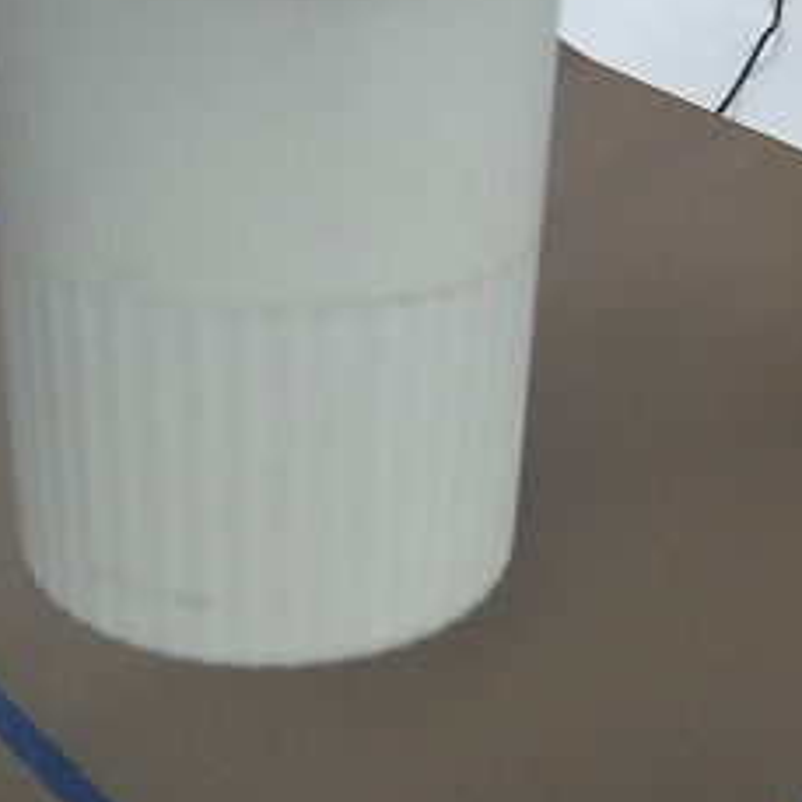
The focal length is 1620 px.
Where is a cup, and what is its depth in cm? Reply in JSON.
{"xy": [271, 110], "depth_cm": 22.6}
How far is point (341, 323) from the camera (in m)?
0.243
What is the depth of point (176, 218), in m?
0.235
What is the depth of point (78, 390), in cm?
25.6
